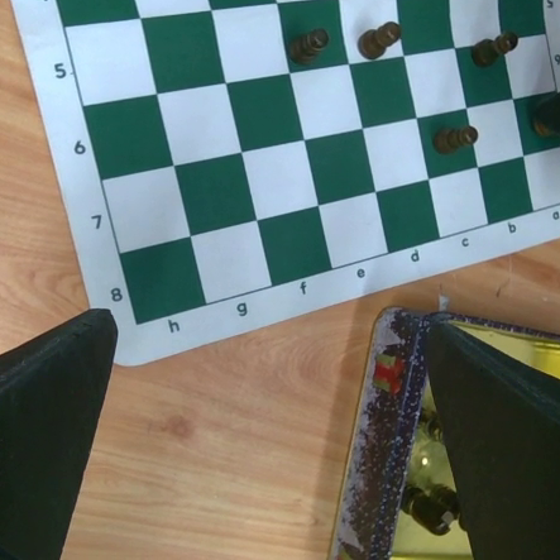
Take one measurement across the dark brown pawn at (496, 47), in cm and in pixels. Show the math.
Real span ≈ 2.8 cm
Edge pixels: (473, 59), (517, 37)
Apparent span = sqrt((517 - 473)^2 + (59 - 37)^2) = 49 px
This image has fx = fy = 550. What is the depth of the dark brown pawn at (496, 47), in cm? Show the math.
Distance from the camera = focal length * real span / apparent span = 550 * 2.8 / 49 = 31.4 cm
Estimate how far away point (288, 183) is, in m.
0.30
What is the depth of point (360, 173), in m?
0.31
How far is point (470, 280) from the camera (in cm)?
34.1
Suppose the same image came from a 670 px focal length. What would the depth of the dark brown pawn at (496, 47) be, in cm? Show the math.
Distance from the camera = focal length * real span / apparent span = 670 * 2.8 / 49 = 38.3 cm
